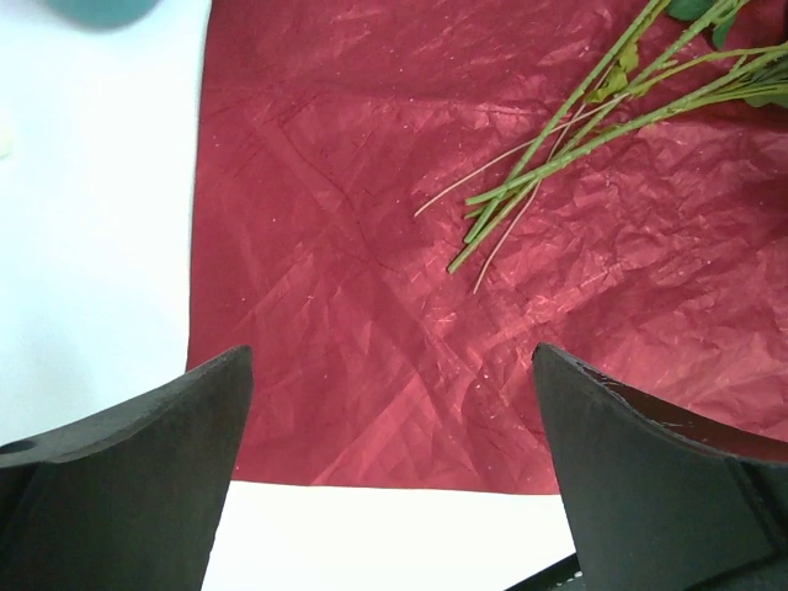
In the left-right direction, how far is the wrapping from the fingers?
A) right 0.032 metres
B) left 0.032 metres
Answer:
B
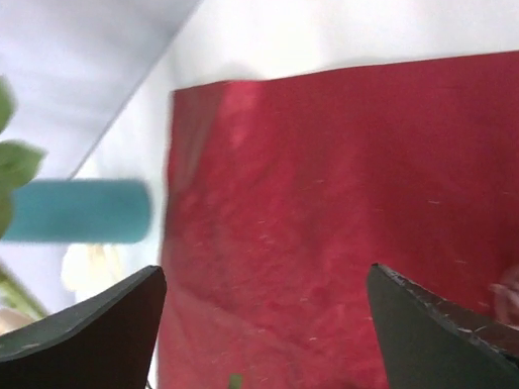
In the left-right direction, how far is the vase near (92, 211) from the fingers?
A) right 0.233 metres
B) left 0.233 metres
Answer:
B
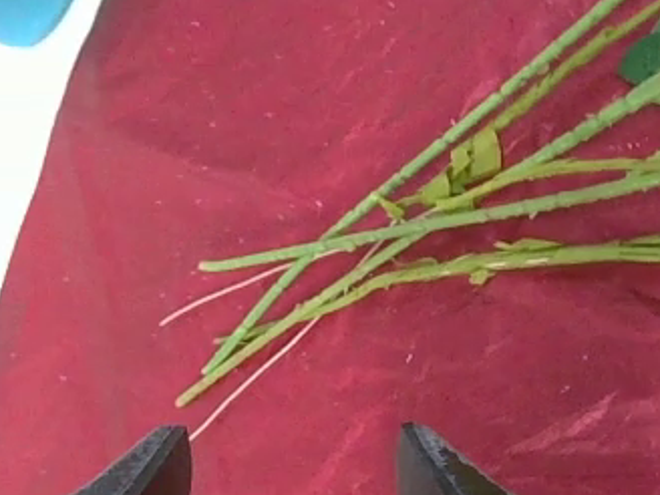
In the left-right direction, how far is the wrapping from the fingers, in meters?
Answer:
Right 0.002 metres
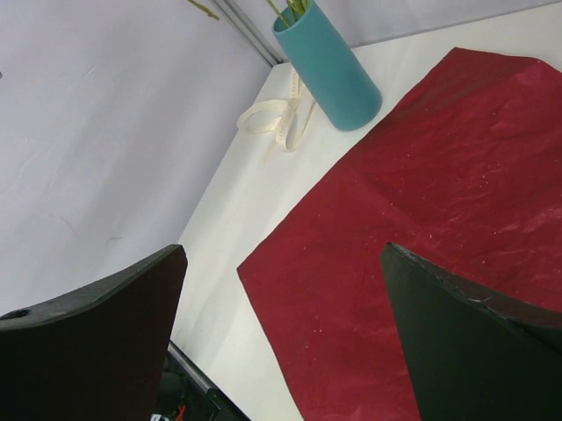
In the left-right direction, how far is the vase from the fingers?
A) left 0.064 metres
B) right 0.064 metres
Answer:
B
